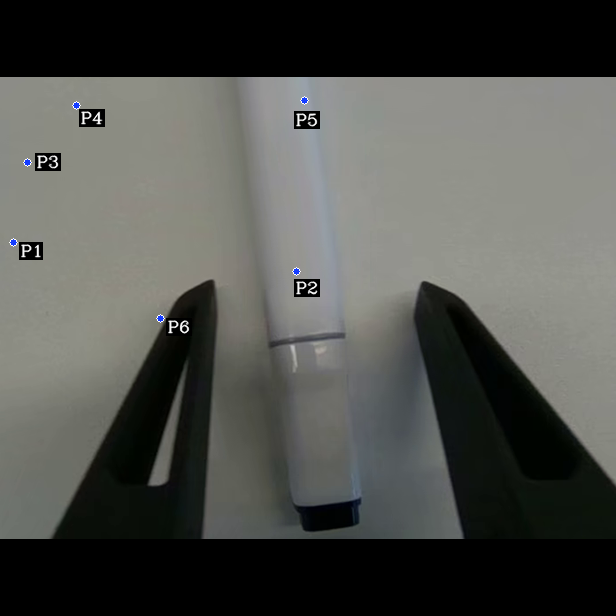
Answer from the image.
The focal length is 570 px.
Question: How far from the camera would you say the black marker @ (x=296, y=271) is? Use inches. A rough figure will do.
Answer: 5

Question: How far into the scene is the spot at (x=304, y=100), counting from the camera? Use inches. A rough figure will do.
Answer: 5

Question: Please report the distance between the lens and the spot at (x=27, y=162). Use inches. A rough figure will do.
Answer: 5

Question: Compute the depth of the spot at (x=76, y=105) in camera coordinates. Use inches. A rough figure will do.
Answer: 6

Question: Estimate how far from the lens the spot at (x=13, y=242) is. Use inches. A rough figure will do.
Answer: 5

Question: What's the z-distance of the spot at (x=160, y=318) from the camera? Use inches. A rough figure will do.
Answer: 5

